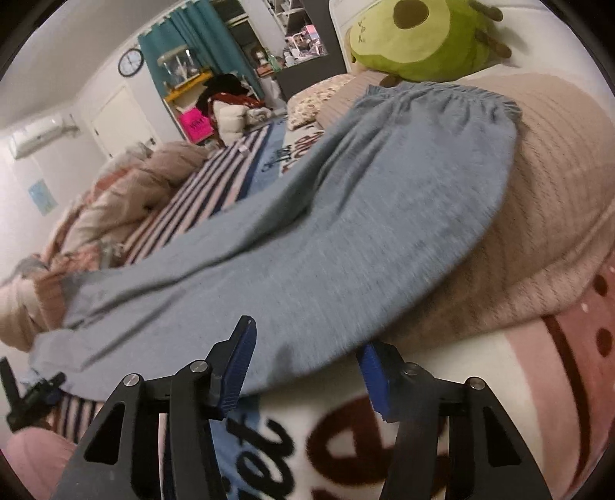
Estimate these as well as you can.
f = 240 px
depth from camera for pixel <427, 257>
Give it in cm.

10.3 centimetres

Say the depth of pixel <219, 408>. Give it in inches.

2.4 inches

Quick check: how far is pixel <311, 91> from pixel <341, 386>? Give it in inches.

46.4 inches

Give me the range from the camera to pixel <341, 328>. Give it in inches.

4.7 inches

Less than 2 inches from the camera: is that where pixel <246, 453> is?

no

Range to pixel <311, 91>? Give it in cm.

91.3 centimetres

